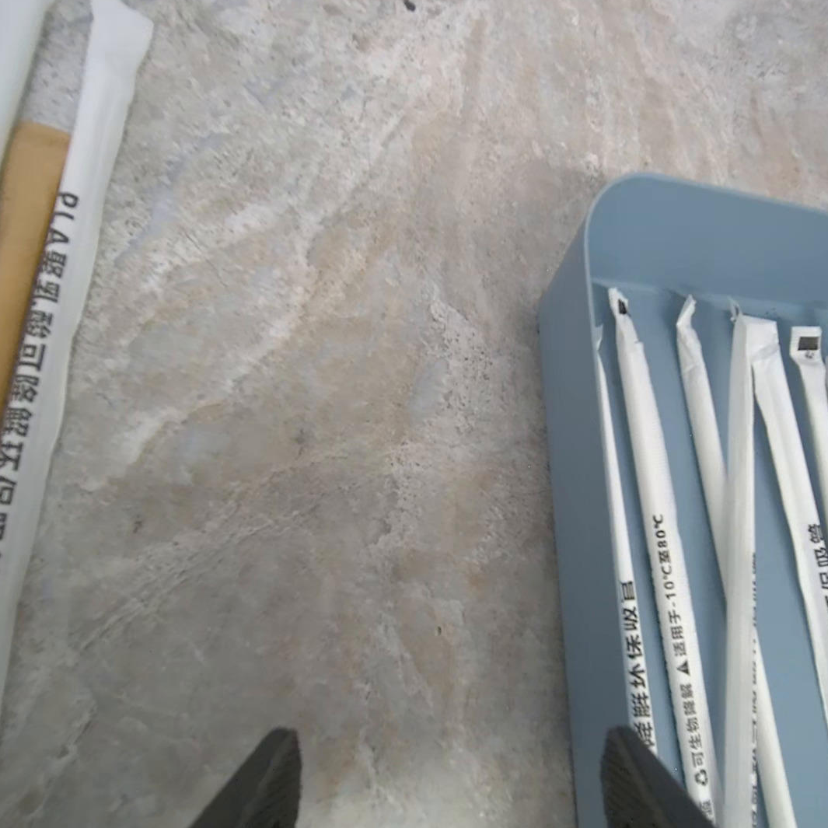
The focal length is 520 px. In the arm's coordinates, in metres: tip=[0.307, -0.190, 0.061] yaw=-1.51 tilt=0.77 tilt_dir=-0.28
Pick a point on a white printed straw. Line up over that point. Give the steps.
White printed straw: at (649, 454)
Spot straight below the gripper: (402, 698)
Offset right in the picture ≈ 0.075 m
Offset up in the picture ≈ 0.064 m
Picture right, in the arm's axes = (cos(yaw), sin(yaw)) = (cos(-1.51), sin(-1.51)) = (0.061, -0.998)
Picture up, in the arm's axes = (-sin(yaw), cos(yaw)) = (0.998, 0.061)
Move = offset right × picture right + offset up × picture up = 0.075 × (0.061, -0.998) + 0.064 × (0.998, 0.061) = (0.068, -0.071) m
Goal = tip + move = (0.307, -0.190) + (0.068, -0.071) = (0.375, -0.261) m
Length of the move = √(0.068² + (-0.071)²) = 0.098 m
Already lined up (within 0.02 m)? 0.098 ≥ 0.02, so no
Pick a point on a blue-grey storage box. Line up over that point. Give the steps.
Blue-grey storage box: at (670, 237)
Spot straight below the gripper: (402, 698)
Offset right in the picture ≈ 0.079 m
Offset up in the picture ≈ 0.127 m
Picture right, in the arm's axes = (cos(yaw), sin(yaw)) = (cos(-1.51), sin(-1.51)) = (0.061, -0.998)
Picture up, in the arm's axes = (-sin(yaw), cos(yaw)) = (0.998, 0.061)
Move = offset right × picture right + offset up × picture up = 0.079 × (0.061, -0.998) + 0.127 × (0.998, 0.061) = (0.132, -0.071) m
Goal = tip + move = (0.307, -0.190) + (0.132, -0.071) = (0.439, -0.261) m
Length of the move = √(0.132² + (-0.071)²) = 0.150 m
Already lined up (within 0.02 m)? 0.150 ≥ 0.02, so no
